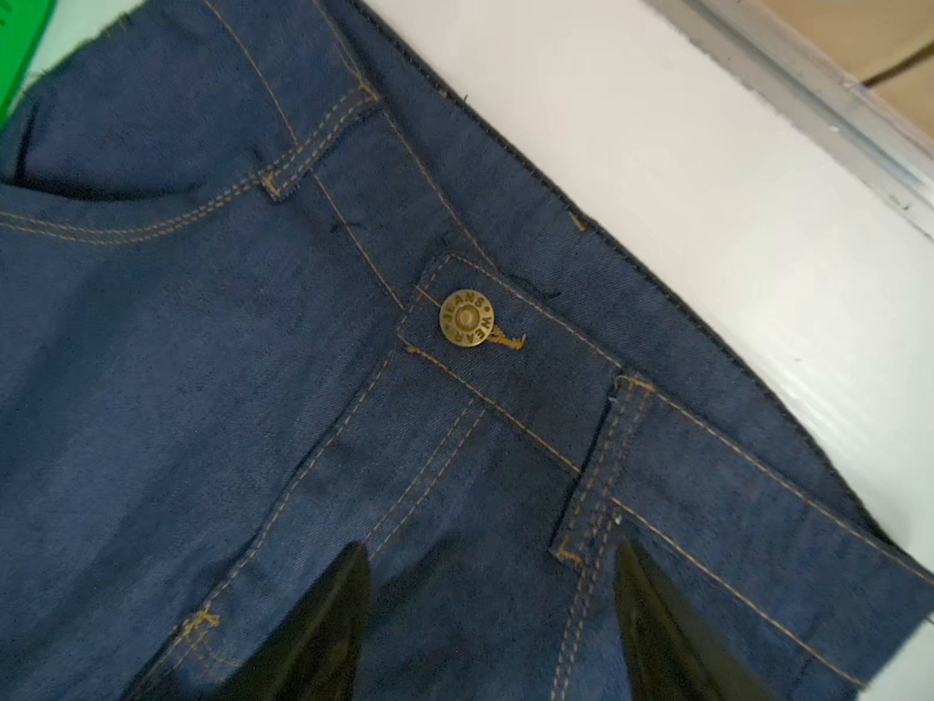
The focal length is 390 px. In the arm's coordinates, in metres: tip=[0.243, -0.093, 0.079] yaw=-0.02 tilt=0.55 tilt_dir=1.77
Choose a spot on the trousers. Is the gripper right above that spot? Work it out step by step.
Trousers: pixel (202, 400)
Spot straight below the gripper: (503, 494)
Offset right in the picture ≈ -0.111 m
Offset up in the picture ≈ 0.034 m
Picture right, in the arm's axes = (cos(yaw), sin(yaw)) = (cos(-0.02), sin(-0.02)) = (1.000, -0.020)
Picture up, in the arm's axes = (-sin(yaw), cos(yaw)) = (0.020, 1.000)
Move = offset right × picture right + offset up × picture up = -0.111 × (1.000, -0.020) + 0.034 × (0.020, 1.000) = (-0.110, 0.036) m
Goal = tip + move = (0.243, -0.093) + (-0.110, 0.036) = (0.133, -0.057) m
Length of the move = √((-0.110)² + 0.036²) = 0.116 m
Lined up (within 0.02 m)? 0.116 ≥ 0.02, so no
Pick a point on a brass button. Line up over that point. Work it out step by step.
Brass button: pixel (467, 310)
Spot straight below the gripper: (503, 494)
Offset right in the picture ≈ -0.012 m
Offset up in the picture ≈ 0.065 m
Picture right, in the arm's axes = (cos(yaw), sin(yaw)) = (cos(-0.02), sin(-0.02)) = (1.000, -0.020)
Picture up, in the arm's axes = (-sin(yaw), cos(yaw)) = (0.020, 1.000)
Move = offset right × picture right + offset up × picture up = -0.012 × (1.000, -0.020) + 0.065 × (0.020, 1.000) = (-0.011, 0.065) m
Goal = tip + move = (0.243, -0.093) + (-0.011, 0.065) = (0.232, -0.028) m
Length of the move = √((-0.011)² + 0.065²) = 0.066 m
Lined up before moving (within 0.02 m)? 0.066 ≥ 0.02, so no
